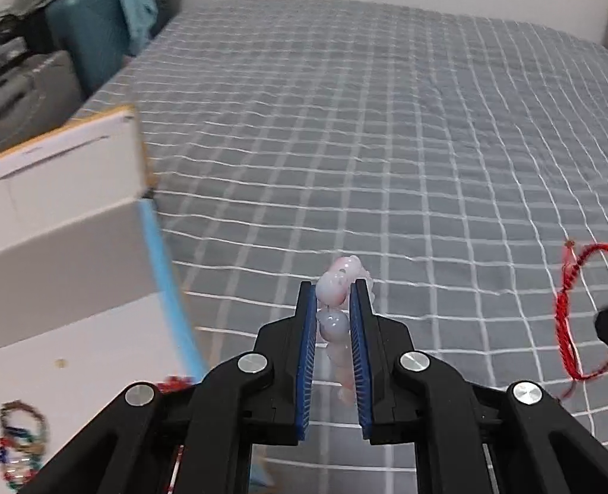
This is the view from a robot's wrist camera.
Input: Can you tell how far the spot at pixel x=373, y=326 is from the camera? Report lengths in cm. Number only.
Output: 9.1
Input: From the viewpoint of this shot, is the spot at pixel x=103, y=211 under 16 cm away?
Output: no
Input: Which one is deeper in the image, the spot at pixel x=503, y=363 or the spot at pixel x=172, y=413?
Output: spot at pixel x=503, y=363
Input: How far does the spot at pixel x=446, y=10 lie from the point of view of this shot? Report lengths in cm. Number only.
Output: 87.0
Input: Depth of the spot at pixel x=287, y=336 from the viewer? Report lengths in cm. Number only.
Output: 9.4
